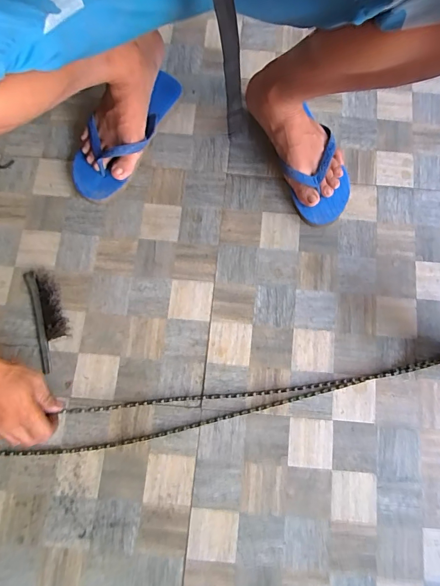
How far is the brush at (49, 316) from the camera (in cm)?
55.4
